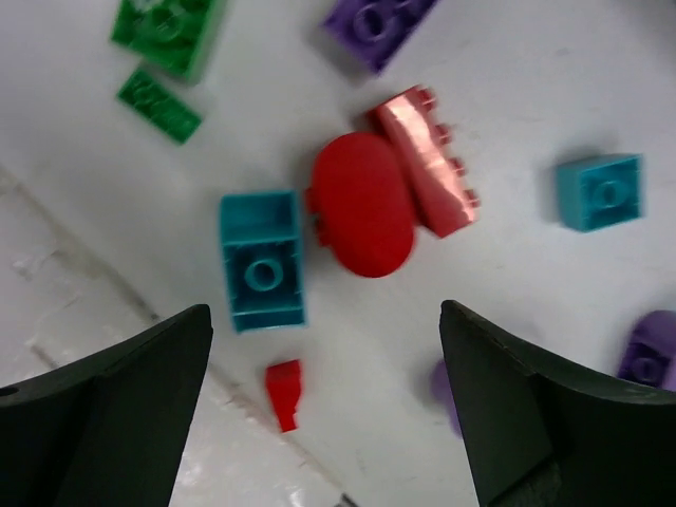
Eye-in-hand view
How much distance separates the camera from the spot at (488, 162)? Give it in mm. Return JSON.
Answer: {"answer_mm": 210}
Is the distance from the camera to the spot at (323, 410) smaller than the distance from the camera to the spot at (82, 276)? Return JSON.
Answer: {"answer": false}
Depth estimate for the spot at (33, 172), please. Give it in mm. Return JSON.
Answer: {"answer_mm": 187}
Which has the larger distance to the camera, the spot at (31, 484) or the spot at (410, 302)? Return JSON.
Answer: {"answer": "spot at (410, 302)"}
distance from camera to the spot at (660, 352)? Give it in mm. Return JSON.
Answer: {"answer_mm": 226}
